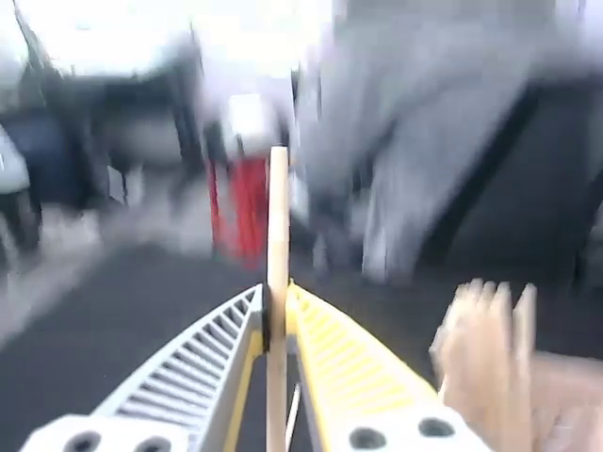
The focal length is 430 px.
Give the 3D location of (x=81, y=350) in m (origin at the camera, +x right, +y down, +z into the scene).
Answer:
(-0.244, 0.151, 0.501)

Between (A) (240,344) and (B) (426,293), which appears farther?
(B) (426,293)

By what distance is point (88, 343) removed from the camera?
1.678 ft

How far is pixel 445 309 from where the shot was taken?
528 millimetres

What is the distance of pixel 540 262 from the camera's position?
0.568 metres

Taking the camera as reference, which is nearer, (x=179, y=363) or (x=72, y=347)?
(x=179, y=363)

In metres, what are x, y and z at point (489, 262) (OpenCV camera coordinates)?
(0.271, 0.057, 0.586)

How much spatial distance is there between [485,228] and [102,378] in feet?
1.635

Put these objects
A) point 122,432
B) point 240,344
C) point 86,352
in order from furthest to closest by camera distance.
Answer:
point 86,352, point 240,344, point 122,432

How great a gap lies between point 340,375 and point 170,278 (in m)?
0.561

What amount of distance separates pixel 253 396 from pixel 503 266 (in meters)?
0.379

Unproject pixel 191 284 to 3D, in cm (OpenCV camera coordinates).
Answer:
(-14.0, 9.0, 60.1)

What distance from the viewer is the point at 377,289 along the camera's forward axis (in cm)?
56.8

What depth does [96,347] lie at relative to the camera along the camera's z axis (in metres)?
0.504

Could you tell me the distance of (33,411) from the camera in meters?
0.431

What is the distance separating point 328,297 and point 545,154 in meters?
0.313

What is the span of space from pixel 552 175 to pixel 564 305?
158mm

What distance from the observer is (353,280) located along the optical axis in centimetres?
58.9

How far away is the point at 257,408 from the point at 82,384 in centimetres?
19.5

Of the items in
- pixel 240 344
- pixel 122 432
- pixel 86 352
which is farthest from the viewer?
pixel 86 352

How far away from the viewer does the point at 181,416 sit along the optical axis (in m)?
0.078

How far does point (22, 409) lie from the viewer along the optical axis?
17.08 inches

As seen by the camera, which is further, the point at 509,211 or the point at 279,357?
the point at 509,211
